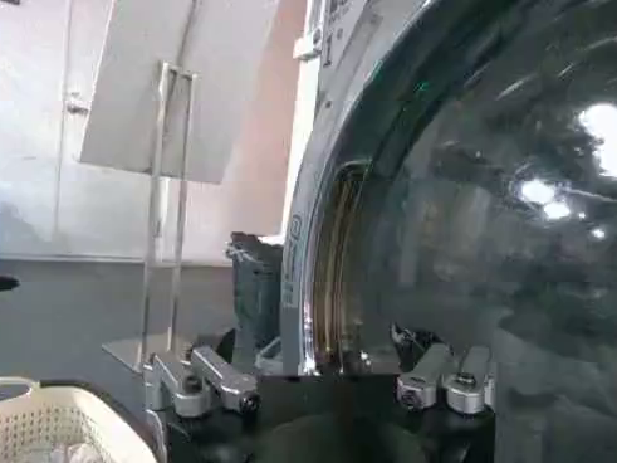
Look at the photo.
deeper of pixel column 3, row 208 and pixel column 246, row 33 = pixel column 3, row 208
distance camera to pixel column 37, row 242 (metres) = 2.5
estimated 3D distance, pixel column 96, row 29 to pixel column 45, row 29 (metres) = 0.3
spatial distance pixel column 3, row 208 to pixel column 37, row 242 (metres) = 0.3
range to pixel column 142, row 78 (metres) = 1.2
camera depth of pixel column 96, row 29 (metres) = 2.6
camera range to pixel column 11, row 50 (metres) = 2.4
